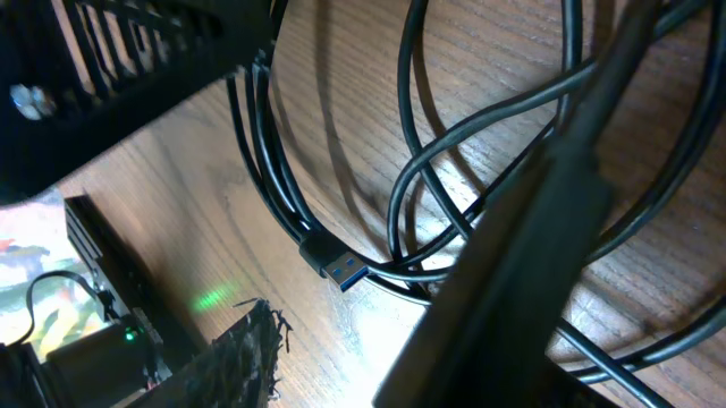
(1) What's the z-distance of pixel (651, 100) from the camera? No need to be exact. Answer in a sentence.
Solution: The camera is 4 inches from pixel (651, 100).
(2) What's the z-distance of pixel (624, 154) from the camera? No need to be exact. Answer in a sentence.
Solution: The camera is 4 inches from pixel (624, 154).
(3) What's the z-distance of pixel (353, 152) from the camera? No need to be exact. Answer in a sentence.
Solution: The camera is 6 inches from pixel (353, 152).
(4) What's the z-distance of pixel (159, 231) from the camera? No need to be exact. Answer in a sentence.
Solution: The camera is 12 inches from pixel (159, 231).
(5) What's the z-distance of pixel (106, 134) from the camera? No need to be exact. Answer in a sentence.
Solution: The camera is 4 inches from pixel (106, 134).
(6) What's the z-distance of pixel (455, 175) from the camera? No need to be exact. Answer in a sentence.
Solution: The camera is 5 inches from pixel (455, 175).
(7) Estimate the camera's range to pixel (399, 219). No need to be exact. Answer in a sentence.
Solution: The depth is 6 inches.
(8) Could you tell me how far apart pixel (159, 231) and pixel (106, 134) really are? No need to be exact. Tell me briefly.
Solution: About 10 inches apart.
